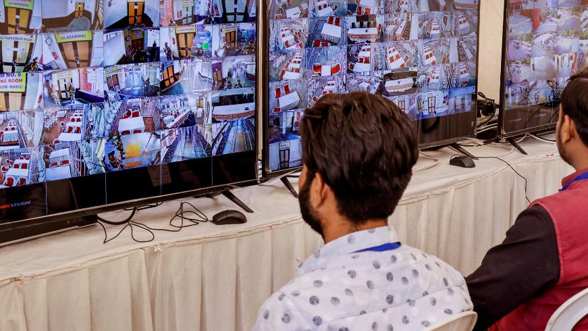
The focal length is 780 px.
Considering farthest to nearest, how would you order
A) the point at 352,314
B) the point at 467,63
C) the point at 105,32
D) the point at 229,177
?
the point at 467,63 > the point at 229,177 > the point at 105,32 > the point at 352,314

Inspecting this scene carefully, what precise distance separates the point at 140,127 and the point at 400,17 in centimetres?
104

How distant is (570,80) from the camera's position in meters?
1.92

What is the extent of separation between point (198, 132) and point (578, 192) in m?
1.10

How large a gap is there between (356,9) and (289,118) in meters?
0.44

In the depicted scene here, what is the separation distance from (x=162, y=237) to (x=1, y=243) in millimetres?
401

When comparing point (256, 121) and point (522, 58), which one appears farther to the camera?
point (522, 58)

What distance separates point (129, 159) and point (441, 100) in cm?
128

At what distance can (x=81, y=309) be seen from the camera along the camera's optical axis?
1961 millimetres

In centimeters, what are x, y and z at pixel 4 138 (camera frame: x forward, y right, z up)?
(195, -70, 7)

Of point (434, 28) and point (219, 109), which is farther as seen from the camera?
point (434, 28)

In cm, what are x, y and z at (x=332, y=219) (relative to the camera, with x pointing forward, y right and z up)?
(136, 7, -9)

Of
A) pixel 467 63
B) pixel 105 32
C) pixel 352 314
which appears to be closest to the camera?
pixel 352 314

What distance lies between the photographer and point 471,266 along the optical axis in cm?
291

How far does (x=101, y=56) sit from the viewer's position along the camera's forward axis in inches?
81.0

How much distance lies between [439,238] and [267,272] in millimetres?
773

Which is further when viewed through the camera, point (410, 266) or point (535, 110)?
point (535, 110)

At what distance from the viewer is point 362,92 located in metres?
1.41

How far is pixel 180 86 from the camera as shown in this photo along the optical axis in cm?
222

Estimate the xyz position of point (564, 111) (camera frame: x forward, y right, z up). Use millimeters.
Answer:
(1876, 661, 131)

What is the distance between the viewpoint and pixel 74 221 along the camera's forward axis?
7.19ft

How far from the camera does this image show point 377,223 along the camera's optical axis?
1361mm

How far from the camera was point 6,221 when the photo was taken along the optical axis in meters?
2.02
